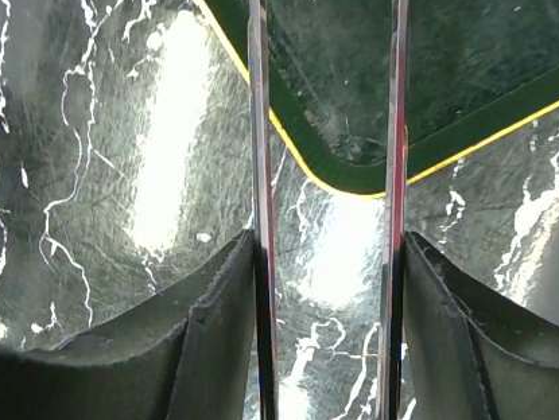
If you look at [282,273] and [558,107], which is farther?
[282,273]

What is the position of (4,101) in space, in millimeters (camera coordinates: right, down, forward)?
(-141, -56, 282)

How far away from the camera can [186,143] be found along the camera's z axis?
27.2 centimetres

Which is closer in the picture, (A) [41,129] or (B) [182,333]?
(B) [182,333]

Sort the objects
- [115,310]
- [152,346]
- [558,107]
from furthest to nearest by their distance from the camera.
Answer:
[115,310] > [558,107] > [152,346]

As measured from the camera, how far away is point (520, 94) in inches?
8.84

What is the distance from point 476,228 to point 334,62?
0.109 metres

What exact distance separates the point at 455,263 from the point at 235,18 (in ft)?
0.535

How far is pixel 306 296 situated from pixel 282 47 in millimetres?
133

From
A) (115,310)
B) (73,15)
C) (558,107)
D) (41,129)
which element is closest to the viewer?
(558,107)

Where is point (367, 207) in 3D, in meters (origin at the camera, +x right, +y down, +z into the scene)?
(0.045, -0.001, 0.267)

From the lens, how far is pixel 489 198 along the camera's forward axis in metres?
0.253

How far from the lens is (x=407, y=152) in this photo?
247 millimetres

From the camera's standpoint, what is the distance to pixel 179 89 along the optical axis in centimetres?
26.2

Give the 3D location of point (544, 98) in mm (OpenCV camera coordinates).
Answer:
(114, -48, 214)

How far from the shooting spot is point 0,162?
296 mm

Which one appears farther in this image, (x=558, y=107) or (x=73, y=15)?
(x=73, y=15)

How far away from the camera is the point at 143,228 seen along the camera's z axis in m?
0.295

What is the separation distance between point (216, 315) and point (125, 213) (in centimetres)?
20.9

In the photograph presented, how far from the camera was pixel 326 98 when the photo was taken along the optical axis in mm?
246

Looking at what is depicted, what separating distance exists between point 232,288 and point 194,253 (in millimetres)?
187

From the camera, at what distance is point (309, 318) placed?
297 mm

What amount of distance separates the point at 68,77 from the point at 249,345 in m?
0.196
